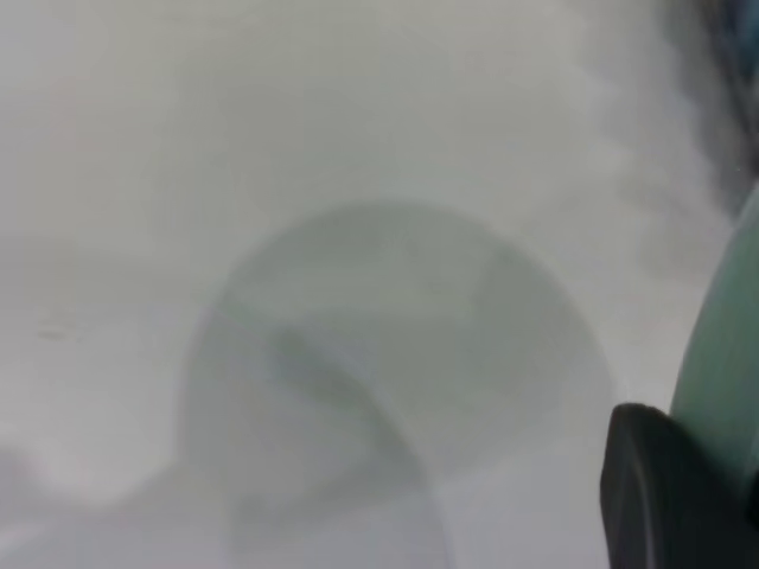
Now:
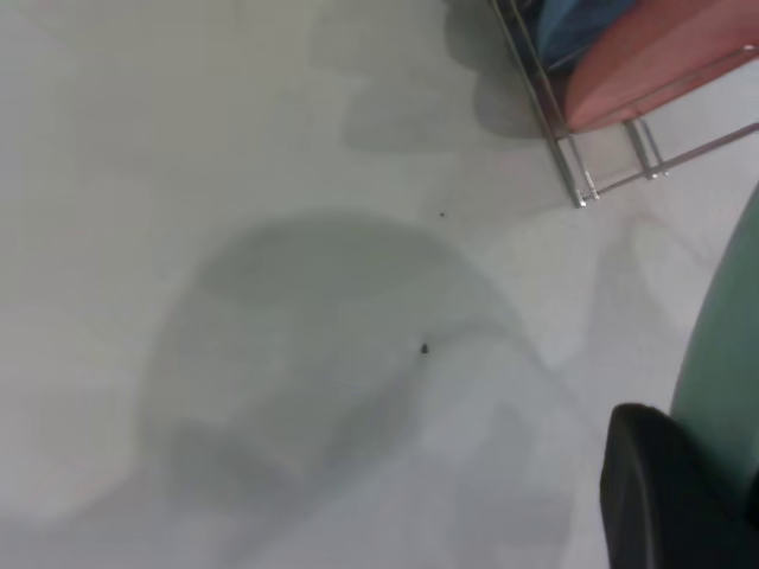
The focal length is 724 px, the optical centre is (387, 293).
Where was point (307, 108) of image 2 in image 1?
[612, 237]
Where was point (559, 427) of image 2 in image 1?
out of view
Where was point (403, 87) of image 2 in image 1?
[679, 227]
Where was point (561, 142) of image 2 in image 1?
out of view
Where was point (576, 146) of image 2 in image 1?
out of view
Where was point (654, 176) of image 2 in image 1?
out of view
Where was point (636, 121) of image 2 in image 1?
out of view
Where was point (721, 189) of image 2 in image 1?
out of view
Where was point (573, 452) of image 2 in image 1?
out of view
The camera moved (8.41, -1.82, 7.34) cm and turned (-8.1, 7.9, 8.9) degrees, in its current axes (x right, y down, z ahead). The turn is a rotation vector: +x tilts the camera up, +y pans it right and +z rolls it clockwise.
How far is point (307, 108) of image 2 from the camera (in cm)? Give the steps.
Match in image 1: (612, 237)
Lens distortion: small
Without the rotation = (612, 237) rotated by (8.1, -7.9, -8.9) degrees = (492, 109)
Shift in x = 492 − 307 = 185 px
Pixels from centre = 492 − 387 = 105 px
Depth = (focal length × move right − pixels from centre × move ahead) / shift = (724 × 8.41 − 105 × 7.34) / 185 = (6088.84 − 770.7) / 185 = 5318.14 / 185 = 28.7 cm
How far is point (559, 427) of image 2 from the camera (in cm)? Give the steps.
Match in image 1: out of view, so can't triangulate
Depth by eye ≈ 34.7 cm
